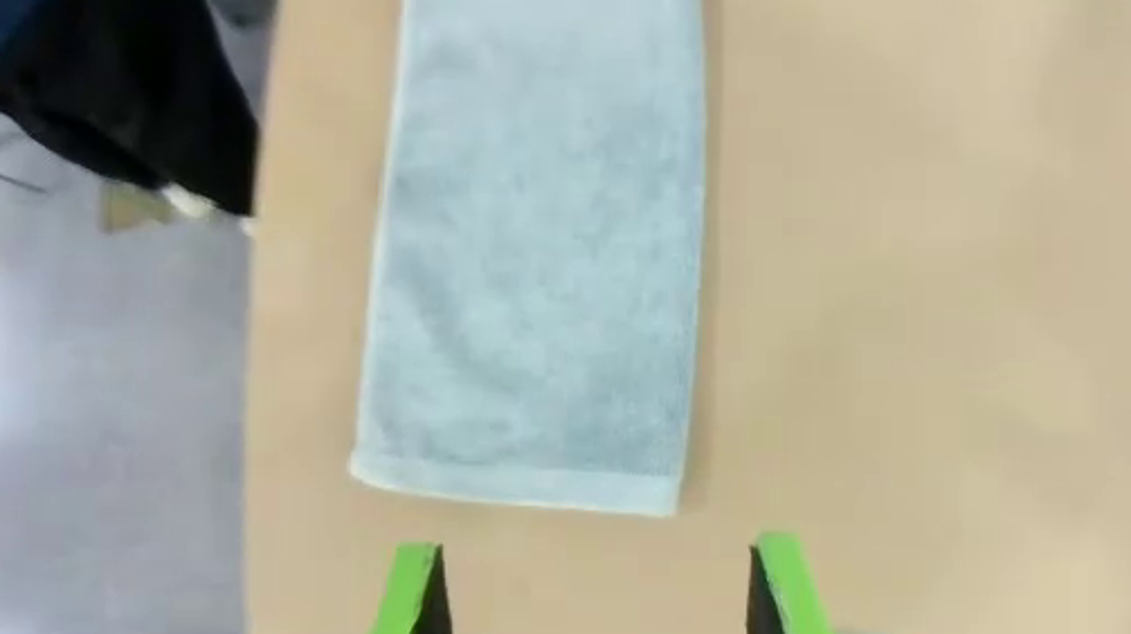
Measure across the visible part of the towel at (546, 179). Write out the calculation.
Real span ≈ 17.4 cm
Opposite edges: (388, 163), (703, 195)
Apparent span = √((703 - 388)² + (195 - 163)²) = 317 px
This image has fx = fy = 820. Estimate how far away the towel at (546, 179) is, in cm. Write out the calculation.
Depth = focal length × real span / apparent span = 820 × 17.4 / 317 = 45.0 cm
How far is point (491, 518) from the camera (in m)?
0.420
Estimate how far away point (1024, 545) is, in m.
0.387
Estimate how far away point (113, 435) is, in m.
1.408
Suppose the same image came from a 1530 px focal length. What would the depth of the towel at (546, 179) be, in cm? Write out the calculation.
Depth = focal length × real span / apparent span = 1530 × 17.4 / 317 = 84.0 cm
